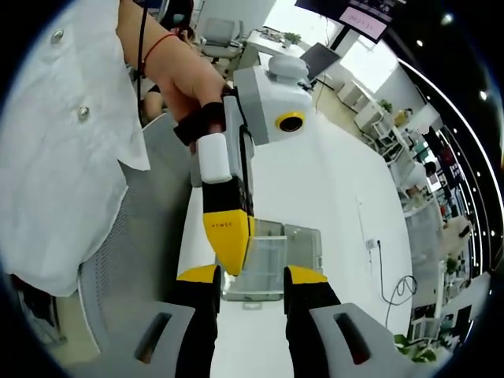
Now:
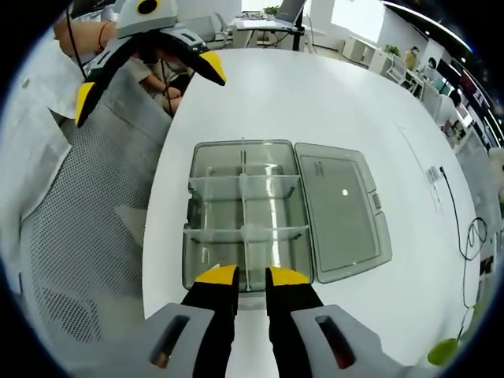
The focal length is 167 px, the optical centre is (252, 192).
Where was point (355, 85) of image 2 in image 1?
[337, 158]
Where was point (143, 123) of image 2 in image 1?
[179, 167]
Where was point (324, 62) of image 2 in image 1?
[320, 126]
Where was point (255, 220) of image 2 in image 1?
[252, 262]
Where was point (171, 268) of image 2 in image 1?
hidden
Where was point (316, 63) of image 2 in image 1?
[314, 127]
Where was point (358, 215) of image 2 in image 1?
[307, 267]
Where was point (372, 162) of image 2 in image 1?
[325, 233]
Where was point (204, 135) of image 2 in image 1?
hidden
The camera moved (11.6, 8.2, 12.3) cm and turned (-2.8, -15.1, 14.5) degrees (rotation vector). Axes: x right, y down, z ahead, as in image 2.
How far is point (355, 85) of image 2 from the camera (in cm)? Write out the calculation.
Match in image 1: (337, 158)
Lens distortion: too large to triangulate
Depth by eye ≈ 39.3 cm
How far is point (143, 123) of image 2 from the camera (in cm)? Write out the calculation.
Match in image 1: (179, 167)
Lens distortion: too large to triangulate
Depth by eye ≈ 23.0 cm
